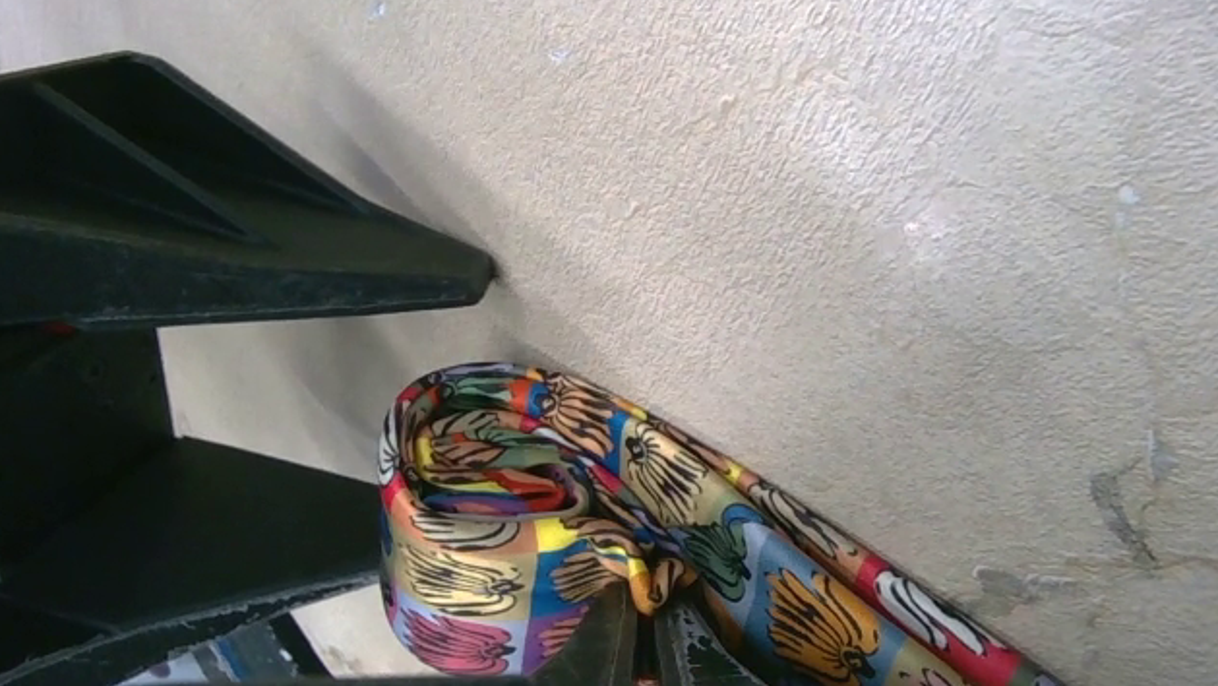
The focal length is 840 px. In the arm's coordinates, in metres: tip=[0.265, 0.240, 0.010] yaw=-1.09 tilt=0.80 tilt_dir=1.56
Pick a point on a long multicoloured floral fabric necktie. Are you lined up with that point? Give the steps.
Long multicoloured floral fabric necktie: at (554, 497)
Where the gripper would land if lowered vertically: (680, 569)
Error right in the picture ~ -0.012 m
Error up in the picture ~ 0.019 m
Picture right, in the arm's axes = (cos(yaw), sin(yaw)) = (cos(-1.09), sin(-1.09)) = (0.462, -0.887)
Picture up, in the arm's axes = (-sin(yaw), cos(yaw)) = (0.887, 0.462)
Move = error right * picture right + error up * picture up = -0.012 * (0.462, -0.887) + 0.019 * (0.887, 0.462) = (0.011, 0.019) m
New position = tip + move = (0.265, 0.240) + (0.011, 0.019) = (0.276, 0.259) m
Distance to move = sqrt(0.011**2 + 0.019**2) = 0.022 m
Lined up (within 0.02 m)? 0.022 >= 0.02, so no
